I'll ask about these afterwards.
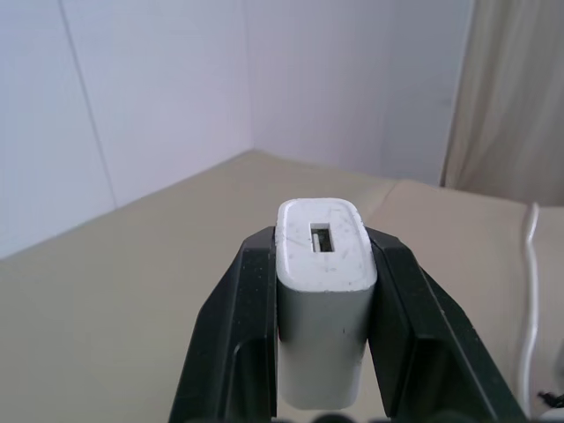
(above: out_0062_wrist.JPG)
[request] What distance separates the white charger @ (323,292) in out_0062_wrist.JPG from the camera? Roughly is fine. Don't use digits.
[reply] Seven centimetres.
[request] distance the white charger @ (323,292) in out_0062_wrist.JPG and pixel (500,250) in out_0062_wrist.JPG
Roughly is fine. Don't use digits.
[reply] Fifty-two centimetres.
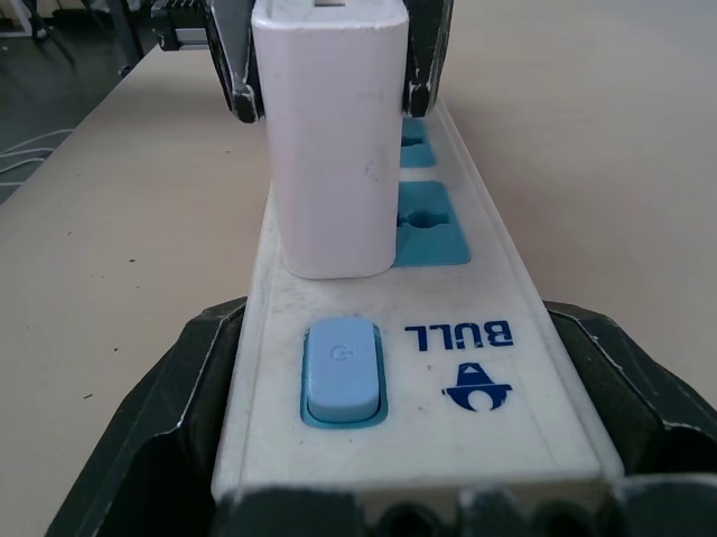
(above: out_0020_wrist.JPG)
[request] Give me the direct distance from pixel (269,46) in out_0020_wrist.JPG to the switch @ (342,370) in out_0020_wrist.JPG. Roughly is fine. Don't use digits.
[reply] Five centimetres.
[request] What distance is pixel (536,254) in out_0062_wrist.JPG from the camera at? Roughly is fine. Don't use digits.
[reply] Forty-eight centimetres.
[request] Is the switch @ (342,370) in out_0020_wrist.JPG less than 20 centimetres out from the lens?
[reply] Yep.
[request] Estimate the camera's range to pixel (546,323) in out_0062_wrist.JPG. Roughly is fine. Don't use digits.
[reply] Thirty-seven centimetres.
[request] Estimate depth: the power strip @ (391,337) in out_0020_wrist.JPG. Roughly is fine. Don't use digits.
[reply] Eight centimetres.
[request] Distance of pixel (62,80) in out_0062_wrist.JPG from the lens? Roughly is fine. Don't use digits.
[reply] Fifty-four centimetres.
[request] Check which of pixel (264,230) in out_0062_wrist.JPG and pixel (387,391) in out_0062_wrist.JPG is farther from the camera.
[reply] Pixel (264,230) in out_0062_wrist.JPG.
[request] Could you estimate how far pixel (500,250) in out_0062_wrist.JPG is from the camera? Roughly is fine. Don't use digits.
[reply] Forty-nine centimetres.
